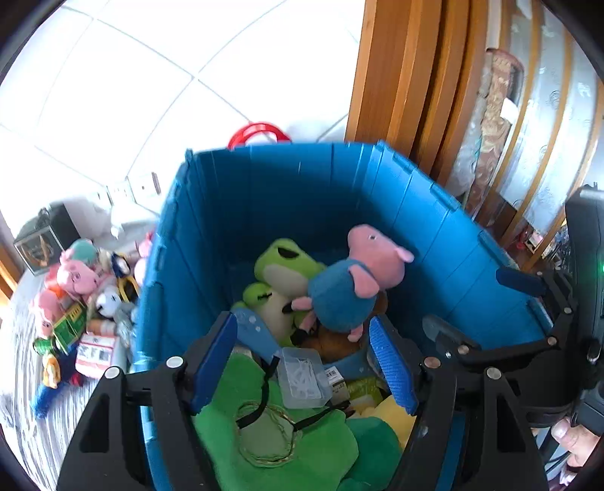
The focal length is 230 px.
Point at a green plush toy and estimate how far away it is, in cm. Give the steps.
Position in the image: (284, 266)
Endpoints: (273, 289), (301, 249)
Apparent size = sqrt((301 - 273)**2 + (289 - 249)**2) = 49 px
True size ~ 8.8 cm
Depth = focal length * true size / apparent size = 230 * 8.8 / 49 = 41.3 cm
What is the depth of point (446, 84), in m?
0.477
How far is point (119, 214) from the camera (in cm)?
60.2
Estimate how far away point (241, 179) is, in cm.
43.0
